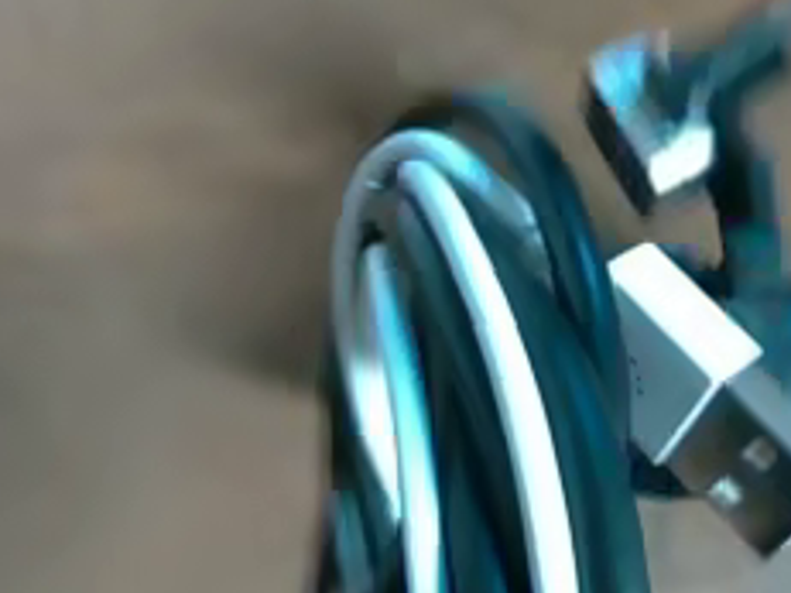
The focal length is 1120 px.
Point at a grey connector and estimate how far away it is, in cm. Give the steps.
Pixel: (724, 426)
Endpoints: (648, 457), (757, 348)
Size in the image = √((757 - 648)² + (457 - 348)²) = 154 px
Physical size ≈ 3.7 cm
Depth = focal length × physical size / size in the image = 1120 × 3.7 / 154 = 26.9 cm
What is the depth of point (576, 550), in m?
0.08
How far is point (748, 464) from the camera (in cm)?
26.1
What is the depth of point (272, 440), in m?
0.39
